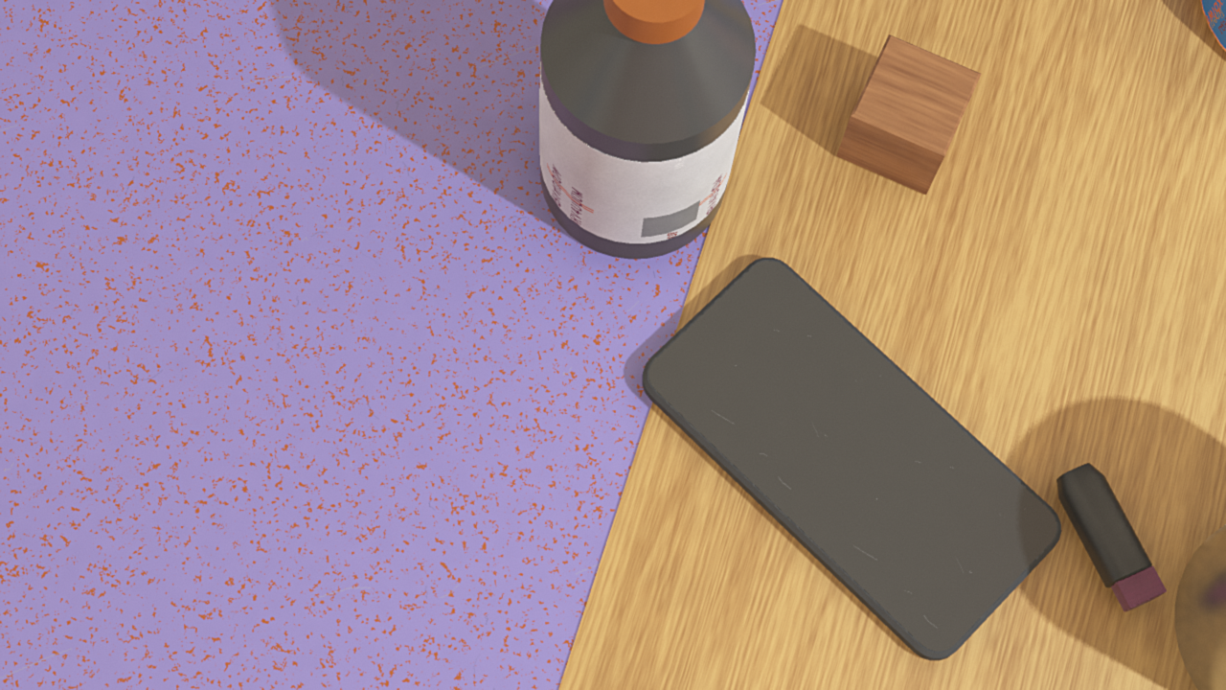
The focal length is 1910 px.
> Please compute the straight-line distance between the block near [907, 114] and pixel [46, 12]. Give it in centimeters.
31.4
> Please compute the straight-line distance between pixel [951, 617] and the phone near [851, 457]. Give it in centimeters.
6.2
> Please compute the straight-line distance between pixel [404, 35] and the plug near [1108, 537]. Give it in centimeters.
30.6
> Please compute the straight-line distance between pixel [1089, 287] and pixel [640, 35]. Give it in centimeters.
21.2
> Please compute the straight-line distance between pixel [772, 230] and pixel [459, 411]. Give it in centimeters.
12.9
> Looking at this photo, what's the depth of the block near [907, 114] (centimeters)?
65.8
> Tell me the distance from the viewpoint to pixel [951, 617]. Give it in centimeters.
62.8
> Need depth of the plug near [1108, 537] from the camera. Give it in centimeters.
63.2
